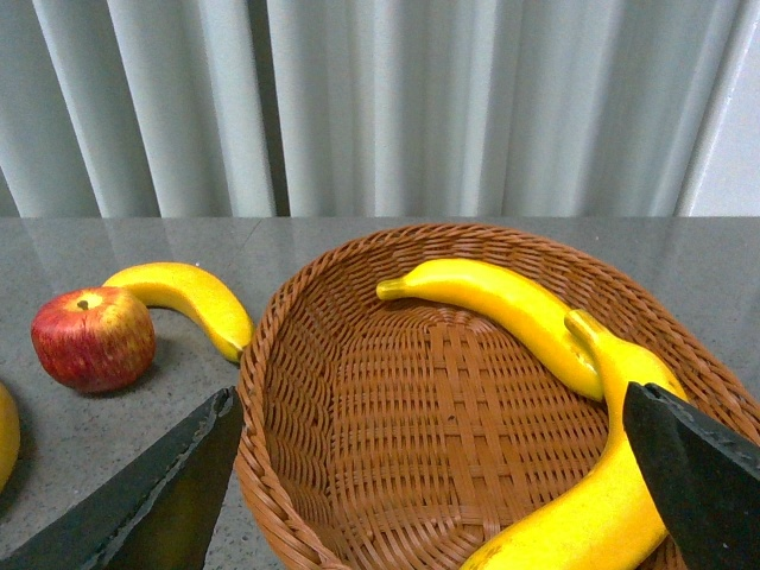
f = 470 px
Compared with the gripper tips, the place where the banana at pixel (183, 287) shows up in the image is higher.
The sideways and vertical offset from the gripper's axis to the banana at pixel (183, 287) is 174 mm to the left and 126 mm down.
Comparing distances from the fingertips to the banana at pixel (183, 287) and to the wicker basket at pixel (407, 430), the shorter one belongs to the wicker basket.
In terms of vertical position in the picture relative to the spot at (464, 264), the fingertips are further down.
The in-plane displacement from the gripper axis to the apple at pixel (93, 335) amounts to 196 mm to the left and 109 mm down.
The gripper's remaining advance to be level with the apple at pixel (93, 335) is 174 mm.
